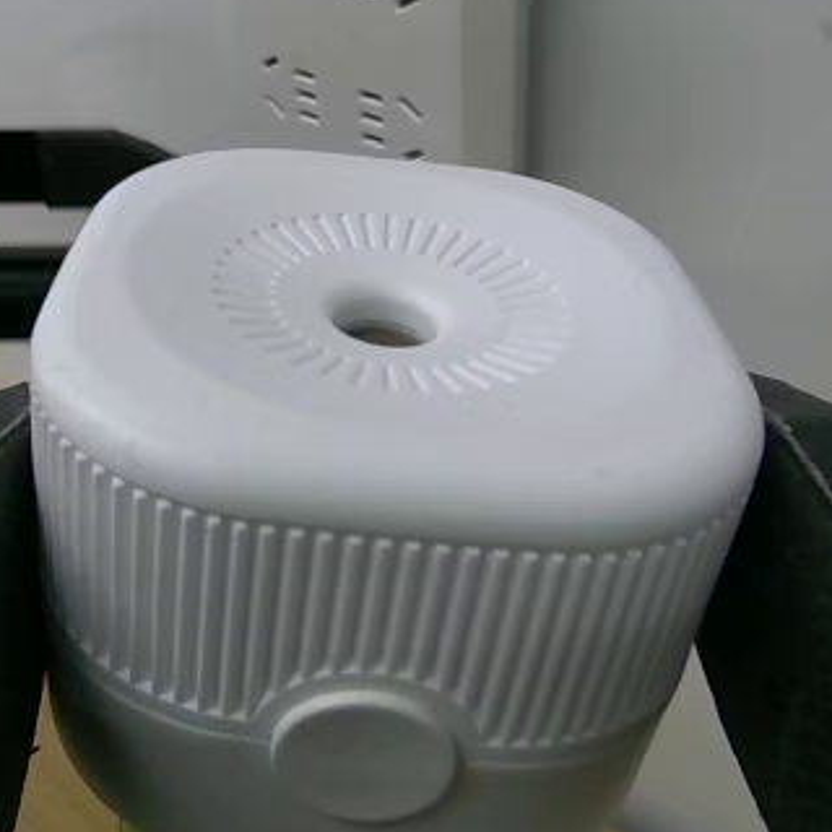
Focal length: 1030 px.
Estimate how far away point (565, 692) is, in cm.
7.0
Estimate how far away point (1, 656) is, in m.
0.073
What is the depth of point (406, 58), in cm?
24.8
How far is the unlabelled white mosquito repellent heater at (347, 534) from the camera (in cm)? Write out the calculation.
Physical span ≈ 4.9 cm
Endpoints: (42, 534), (734, 534)
Span in pixels = 734 − 42 = 692 px
Depth = focal length × physical span ÷ span in pixels = 1030 × 4.9 ÷ 692 = 7.3 cm
